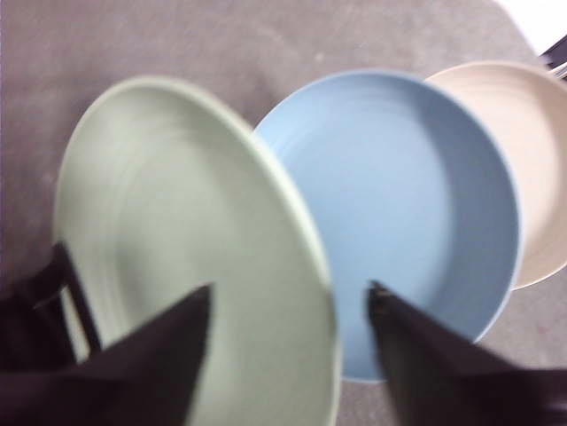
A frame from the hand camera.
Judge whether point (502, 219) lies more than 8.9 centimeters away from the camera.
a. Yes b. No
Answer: a
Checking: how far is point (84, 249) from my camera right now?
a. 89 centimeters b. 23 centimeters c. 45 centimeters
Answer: b
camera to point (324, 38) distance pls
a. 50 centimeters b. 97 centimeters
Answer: a
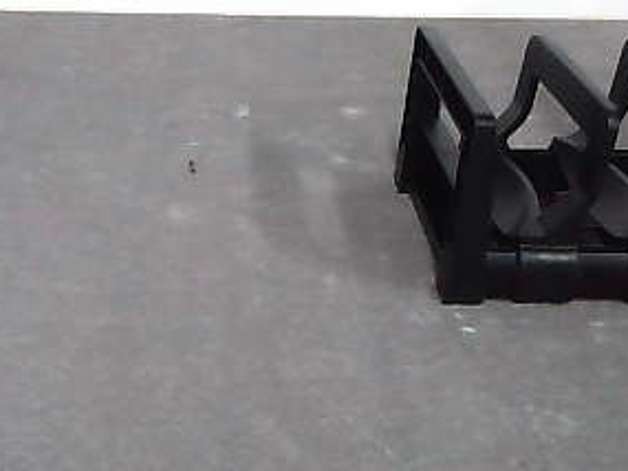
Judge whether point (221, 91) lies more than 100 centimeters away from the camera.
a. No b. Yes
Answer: a
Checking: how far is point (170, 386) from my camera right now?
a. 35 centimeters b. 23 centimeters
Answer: a
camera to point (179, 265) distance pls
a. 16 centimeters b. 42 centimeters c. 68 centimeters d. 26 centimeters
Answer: b
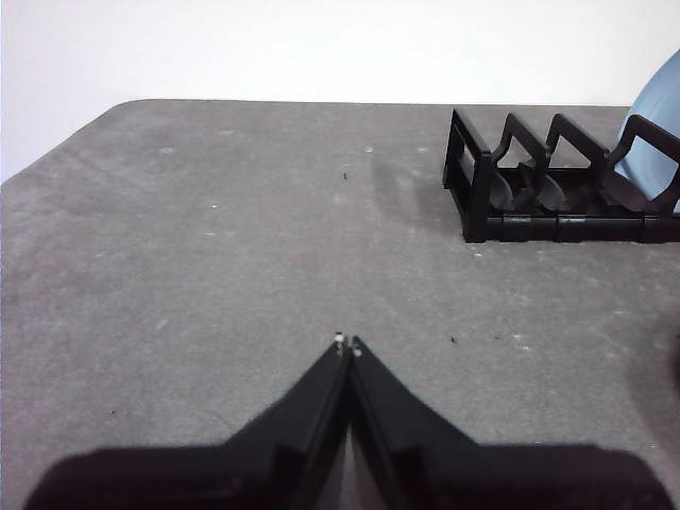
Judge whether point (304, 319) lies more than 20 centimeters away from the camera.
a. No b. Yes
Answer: b
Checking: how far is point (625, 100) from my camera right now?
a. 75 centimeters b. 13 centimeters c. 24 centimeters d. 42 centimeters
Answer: a
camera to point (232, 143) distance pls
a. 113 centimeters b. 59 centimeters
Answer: b
